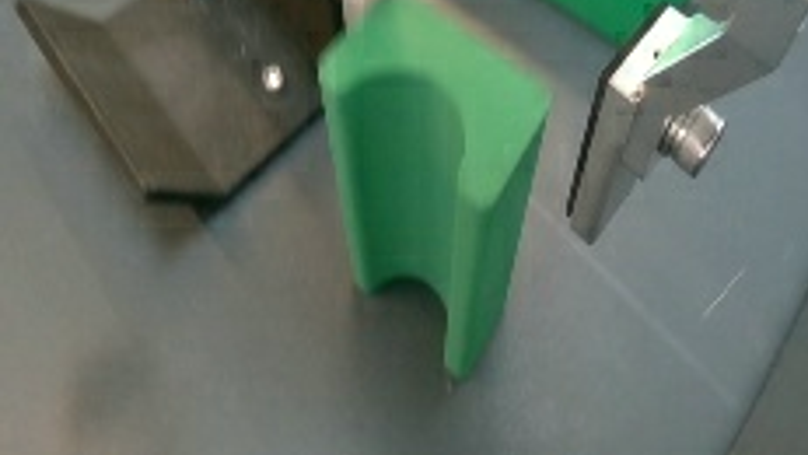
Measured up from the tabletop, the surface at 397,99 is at 9.0cm.
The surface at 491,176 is 10.0cm above the tabletop.
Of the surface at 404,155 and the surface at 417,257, the surface at 404,155 is higher.
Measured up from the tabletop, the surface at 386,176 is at 6.0cm.
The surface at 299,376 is 0.0cm above the tabletop.
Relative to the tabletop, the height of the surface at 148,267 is 0.0cm.
